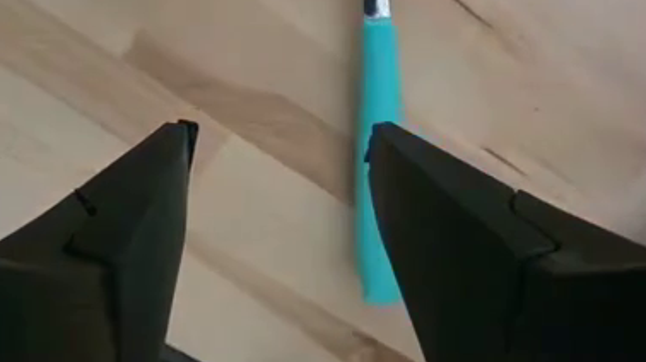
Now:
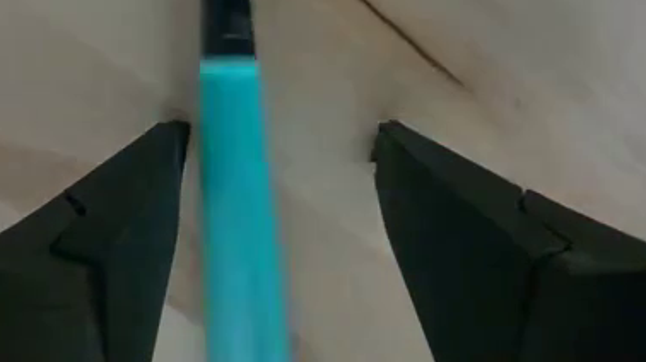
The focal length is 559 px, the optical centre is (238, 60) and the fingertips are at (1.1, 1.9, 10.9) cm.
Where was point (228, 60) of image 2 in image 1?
[374, 22]
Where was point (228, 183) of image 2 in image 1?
[375, 94]
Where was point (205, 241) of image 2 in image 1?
[360, 134]
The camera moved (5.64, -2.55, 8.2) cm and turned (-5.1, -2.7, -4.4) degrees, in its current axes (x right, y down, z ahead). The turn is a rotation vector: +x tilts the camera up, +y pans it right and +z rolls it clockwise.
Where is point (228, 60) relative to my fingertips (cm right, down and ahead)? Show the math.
Same point in image 1: (374, 22)
Lens distortion: small
Corrected for the turn = (374, 22) rotated by (5.1, 2.7, 4.4) degrees = (408, -17)
Shift in x = 408 - 228 = 180 px
Pixels from centre = 408 - 238 = 170 px
Depth = (focal length * move right - pixels from centre * move ahead) / shift = (559 * 5.64 - 170 * 8.2) / 180 = (3152.76 - 1394) / 180 = 1758.76 / 180 = 9.8 cm
Right of the camera = (x - centre x) * depth / focal length = (228 - 238) * 9.8 / 559 = -0.2 cm
Down from the camera = (y - centre y) * depth / focal length = (60 - 60) * 9.8 / 559 = 0.0 cm
From the fingertips = (right, down, depth) - fingertips = (-0.2, 0.0, 9.8) - (1.1, 1.9, 10.9) = (-1.3, -1.9, -1.1) cm
Is that point where the fingertips would close? no
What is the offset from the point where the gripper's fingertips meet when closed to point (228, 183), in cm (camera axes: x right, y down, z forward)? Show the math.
Same point in image 1: (375, 94)
Lens distortion: small
Corrected for the turn = (375, 94) rotated by (5.1, 2.7, 4.4) degrees = (402, 56)
Shift in x = 402 - 228 = 174 px
Pixels from centre = 402 - 238 = 164 px
Depth = (focal length * move right - pixels from centre * move ahead) / shift = (559 * 5.64 - 164 * 8.2) / 174 = (3152.76 - 1344.8) / 174 = 1807.96 / 174 = 10.4 cm
Right of the camera = (x - centre x) * depth / focal length = (228 - 238) * 10.4 / 559 = -0.2 cm
Down from the camera = (y - centre y) * depth / focal length = (183 - 60) * 10.4 / 559 = 2.3 cm
From the fingertips = (right, down, depth) - fingertips = (-0.2, 2.3, 10.4) - (1.1, 1.9, 10.9) = (-1.3, 0.4, -0.5) cm
Is that point where the fingertips would close? yes
